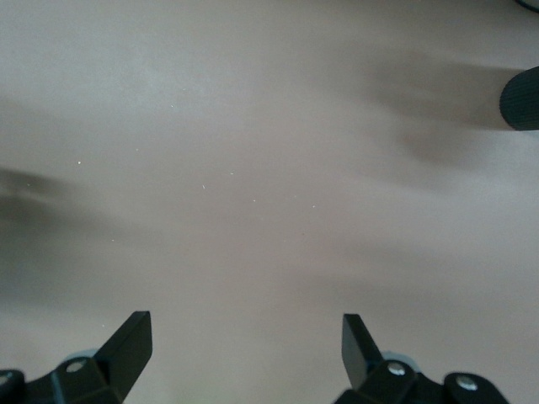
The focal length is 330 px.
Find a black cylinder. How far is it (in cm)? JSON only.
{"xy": [519, 100], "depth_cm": 47.3}
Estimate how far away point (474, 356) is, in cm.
60.0
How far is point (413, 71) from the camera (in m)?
0.52
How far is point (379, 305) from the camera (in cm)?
58.8
